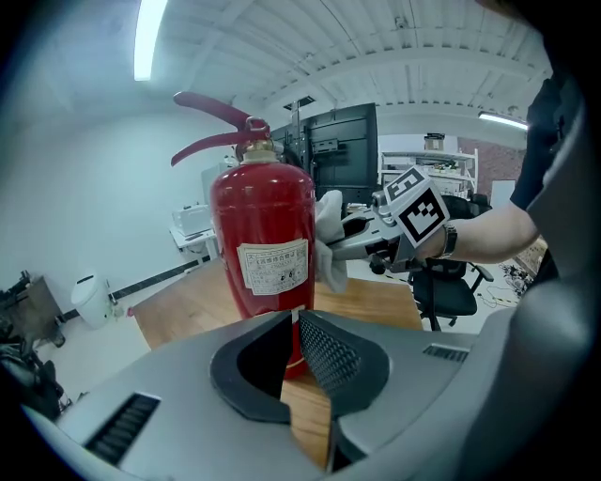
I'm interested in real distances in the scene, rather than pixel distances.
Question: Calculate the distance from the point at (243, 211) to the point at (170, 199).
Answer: 93.7 in.

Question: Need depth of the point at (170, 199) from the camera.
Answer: 64.1 in.

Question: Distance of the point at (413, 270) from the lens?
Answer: 7.7 in.

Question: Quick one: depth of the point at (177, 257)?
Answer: 71.9 in.

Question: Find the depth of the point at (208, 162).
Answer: 75.7 in.

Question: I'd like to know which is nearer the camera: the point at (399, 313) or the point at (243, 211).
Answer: The point at (243, 211).

